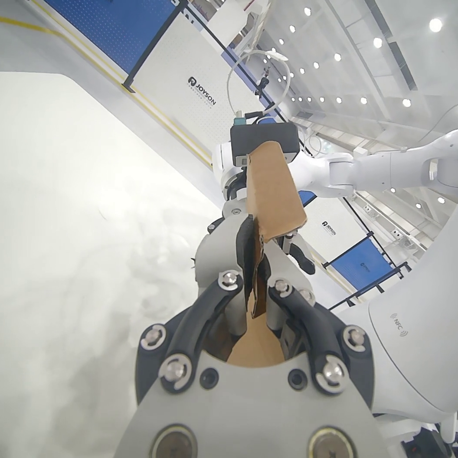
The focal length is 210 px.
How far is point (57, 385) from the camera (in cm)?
15.9
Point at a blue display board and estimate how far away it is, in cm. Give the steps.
Pixel: (363, 266)
Endpoints: (345, 278), (381, 253)
Apparent span = √((381 - 345)² + (278 - 253)²) = 44 px
True span ≈ 76.8 cm
Distance = focal length × true span / apparent span = 210 × 76.8 / 44 = 366.5 cm
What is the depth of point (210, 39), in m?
2.27
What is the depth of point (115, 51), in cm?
214.5
